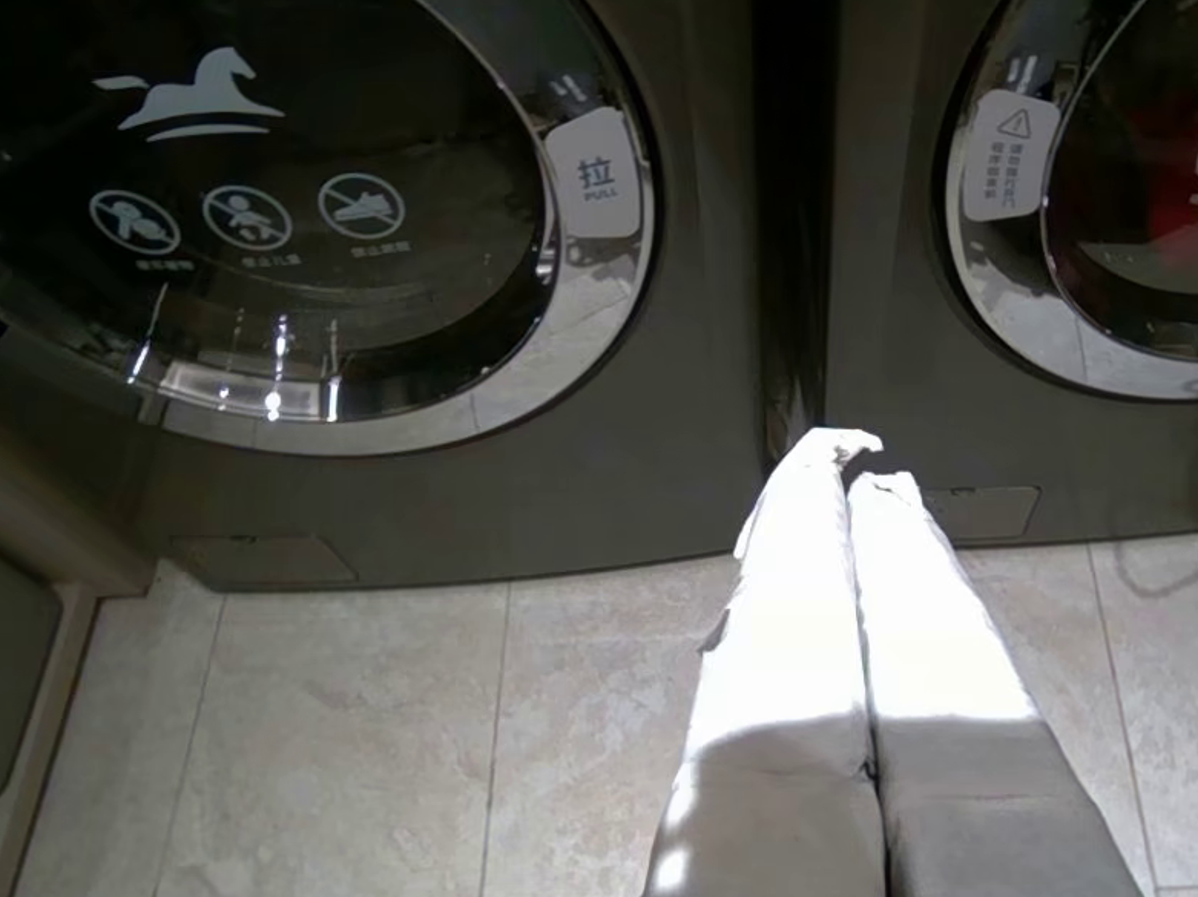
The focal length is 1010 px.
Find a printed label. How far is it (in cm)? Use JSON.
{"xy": [1014, 126], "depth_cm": 63.7}
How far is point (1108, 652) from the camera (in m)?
1.119
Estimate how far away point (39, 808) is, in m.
1.082
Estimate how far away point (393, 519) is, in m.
1.031
